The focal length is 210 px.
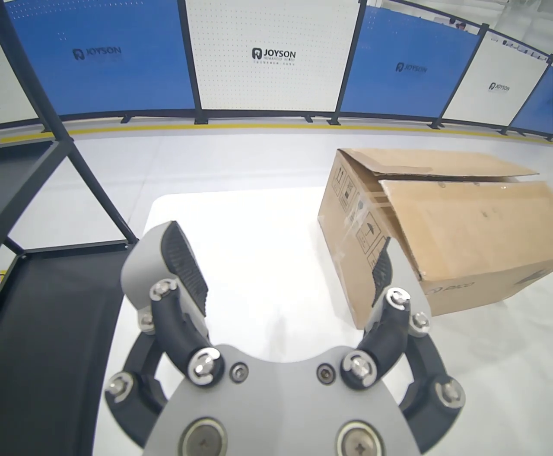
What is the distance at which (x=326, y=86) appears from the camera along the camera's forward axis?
84.26 inches

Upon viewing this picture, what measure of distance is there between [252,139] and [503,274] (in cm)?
209.0

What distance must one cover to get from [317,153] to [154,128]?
162.4cm

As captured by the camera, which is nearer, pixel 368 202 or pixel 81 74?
pixel 368 202

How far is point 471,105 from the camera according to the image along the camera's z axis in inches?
94.68

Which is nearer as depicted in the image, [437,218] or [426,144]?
[437,218]

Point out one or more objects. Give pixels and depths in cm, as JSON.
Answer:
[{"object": "box", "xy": [436, 225], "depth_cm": 21.7}]

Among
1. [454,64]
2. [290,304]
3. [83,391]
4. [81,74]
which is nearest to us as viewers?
[290,304]

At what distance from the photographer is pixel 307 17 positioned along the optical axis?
1678 mm

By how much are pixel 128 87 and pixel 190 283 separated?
2.51 meters

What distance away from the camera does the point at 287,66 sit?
76.72 inches

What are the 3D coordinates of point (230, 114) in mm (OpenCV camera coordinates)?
(-565, -1229, 2199)

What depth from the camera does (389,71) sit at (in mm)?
2082

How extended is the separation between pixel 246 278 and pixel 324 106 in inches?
98.07

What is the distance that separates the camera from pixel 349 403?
5.0 cm

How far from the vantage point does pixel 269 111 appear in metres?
2.25

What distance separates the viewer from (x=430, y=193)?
23.7 centimetres

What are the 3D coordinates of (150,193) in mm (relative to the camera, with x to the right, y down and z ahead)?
(-897, -238, 1380)
